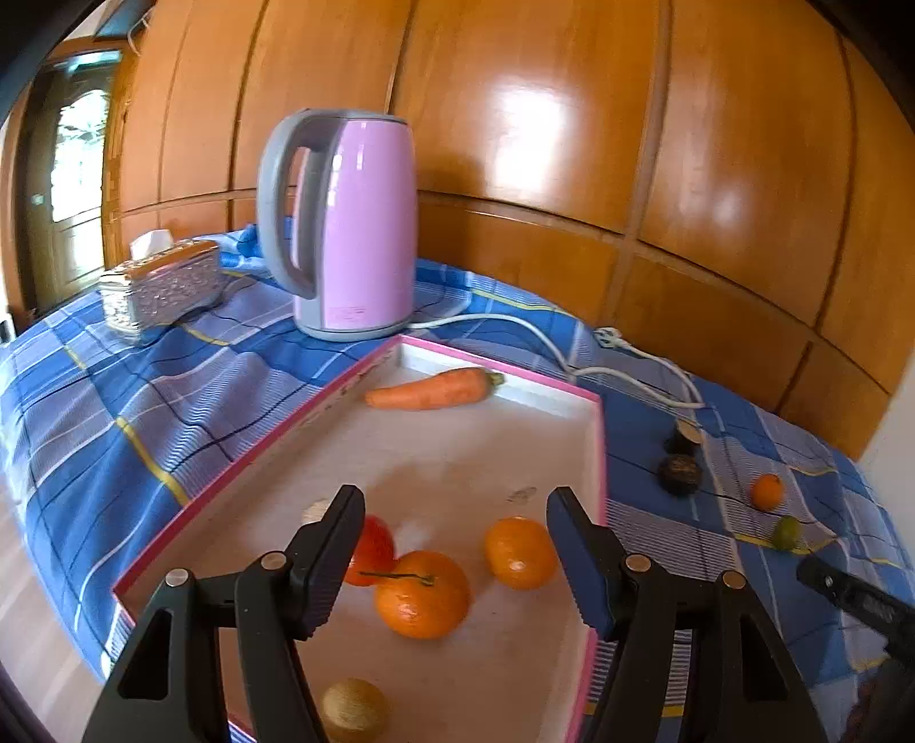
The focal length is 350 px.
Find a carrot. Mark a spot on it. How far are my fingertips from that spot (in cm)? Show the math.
Where the fingertips would meet: at (453, 489), depth: about 13.1 cm
Carrot: at (468, 385), depth: about 27.7 cm
Ahead = object depth - fingertip depth = 27.7 - 13.1 = 14.6 cm
Right of the fingertips: about 1.1 cm
Down from the fingertips: about -4.5 cm
Distance = sqrt(ahead^2 + right^2 + down^2) = sqrt(14.6^2 + 1.1^2 + (-4.5)^2) = 15.3 cm
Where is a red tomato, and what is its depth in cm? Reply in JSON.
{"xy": [373, 555], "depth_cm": 12.5}
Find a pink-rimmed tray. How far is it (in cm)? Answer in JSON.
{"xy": [509, 676], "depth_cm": 11.8}
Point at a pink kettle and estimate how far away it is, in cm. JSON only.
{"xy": [347, 269], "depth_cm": 31.7}
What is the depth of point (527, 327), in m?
0.461
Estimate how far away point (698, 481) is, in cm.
23.7
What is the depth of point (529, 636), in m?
0.136
